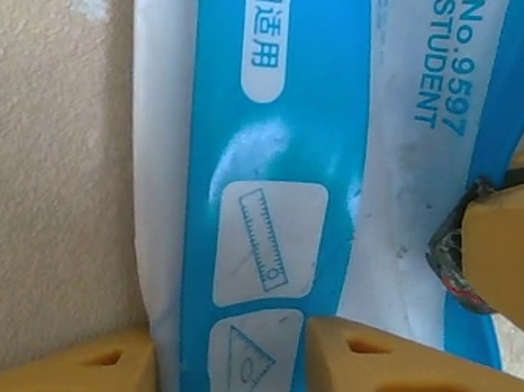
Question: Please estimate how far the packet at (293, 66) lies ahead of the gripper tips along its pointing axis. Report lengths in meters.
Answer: 0.008 m

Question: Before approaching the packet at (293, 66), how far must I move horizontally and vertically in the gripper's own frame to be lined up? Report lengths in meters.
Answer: Right: 0.008 m, up: 0.043 m

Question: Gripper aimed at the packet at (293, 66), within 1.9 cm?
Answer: No

